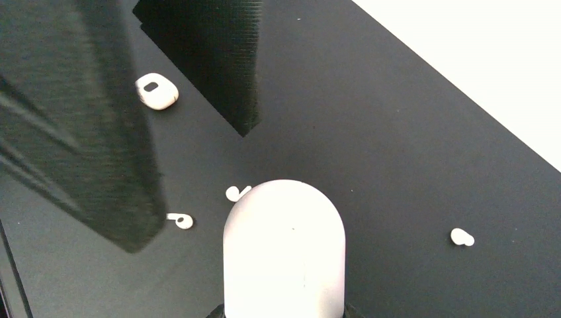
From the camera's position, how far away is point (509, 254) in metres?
0.373

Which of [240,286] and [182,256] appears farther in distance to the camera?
[182,256]

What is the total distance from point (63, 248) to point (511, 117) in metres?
0.703

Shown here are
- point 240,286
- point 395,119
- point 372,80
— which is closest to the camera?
point 240,286

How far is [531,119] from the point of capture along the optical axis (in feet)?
1.651

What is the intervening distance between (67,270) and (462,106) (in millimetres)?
636

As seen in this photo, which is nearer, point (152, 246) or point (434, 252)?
point (152, 246)

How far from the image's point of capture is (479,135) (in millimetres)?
499

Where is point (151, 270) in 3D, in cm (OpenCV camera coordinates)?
(-11.9, 10.5, 26.9)

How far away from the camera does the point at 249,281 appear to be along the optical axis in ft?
0.283

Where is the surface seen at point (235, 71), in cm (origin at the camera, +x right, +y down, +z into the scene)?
(-1.6, -3.4, 11.1)

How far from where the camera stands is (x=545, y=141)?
0.500 metres

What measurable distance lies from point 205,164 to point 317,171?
0.144 metres

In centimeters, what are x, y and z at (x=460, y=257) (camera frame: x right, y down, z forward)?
(22.9, 12.1, 35.4)

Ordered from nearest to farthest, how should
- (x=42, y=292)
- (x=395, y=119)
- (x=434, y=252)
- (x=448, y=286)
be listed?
(x=42, y=292), (x=448, y=286), (x=434, y=252), (x=395, y=119)

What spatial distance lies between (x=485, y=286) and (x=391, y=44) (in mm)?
471

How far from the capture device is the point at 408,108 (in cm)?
49.2

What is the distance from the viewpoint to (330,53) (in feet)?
1.739

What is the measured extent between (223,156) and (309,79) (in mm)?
211

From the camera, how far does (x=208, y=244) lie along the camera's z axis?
0.295 meters

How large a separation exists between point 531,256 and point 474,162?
0.488 ft

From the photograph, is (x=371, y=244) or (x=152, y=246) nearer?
(x=152, y=246)

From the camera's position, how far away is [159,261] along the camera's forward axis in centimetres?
27.6
